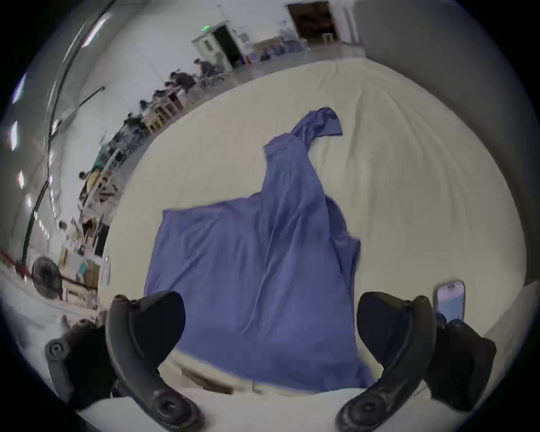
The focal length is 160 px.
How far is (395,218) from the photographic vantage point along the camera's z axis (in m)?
0.216

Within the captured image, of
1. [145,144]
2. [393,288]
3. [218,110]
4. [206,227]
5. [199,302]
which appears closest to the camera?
[393,288]

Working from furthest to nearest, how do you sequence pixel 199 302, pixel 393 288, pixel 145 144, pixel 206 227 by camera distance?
1. pixel 145 144
2. pixel 206 227
3. pixel 199 302
4. pixel 393 288

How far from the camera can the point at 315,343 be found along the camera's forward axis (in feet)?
0.576

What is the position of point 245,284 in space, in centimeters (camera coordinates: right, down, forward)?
(-4.3, 12.1, 26.4)

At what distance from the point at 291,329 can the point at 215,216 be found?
0.933 feet

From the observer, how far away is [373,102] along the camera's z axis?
1.154 feet

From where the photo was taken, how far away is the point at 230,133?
53.0 centimetres

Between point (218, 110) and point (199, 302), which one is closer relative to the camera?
point (199, 302)

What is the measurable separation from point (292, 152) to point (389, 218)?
0.826ft

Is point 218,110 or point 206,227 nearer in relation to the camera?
point 206,227

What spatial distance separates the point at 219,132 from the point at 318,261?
597 millimetres

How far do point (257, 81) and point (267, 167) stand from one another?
0.859 metres

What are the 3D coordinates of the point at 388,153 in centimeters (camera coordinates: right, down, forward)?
(25.6, -13.5, 26.8)

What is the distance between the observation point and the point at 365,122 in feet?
1.076

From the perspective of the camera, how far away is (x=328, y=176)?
29.9cm

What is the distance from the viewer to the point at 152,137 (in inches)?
150.74

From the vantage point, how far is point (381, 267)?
0.197 metres

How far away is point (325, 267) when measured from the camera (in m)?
0.217

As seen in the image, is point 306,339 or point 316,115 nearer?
point 306,339

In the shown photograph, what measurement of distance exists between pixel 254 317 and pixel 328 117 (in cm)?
50.4

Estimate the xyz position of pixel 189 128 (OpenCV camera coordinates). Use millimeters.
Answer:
(-473, -518, 778)

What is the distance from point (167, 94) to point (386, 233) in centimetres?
523.3
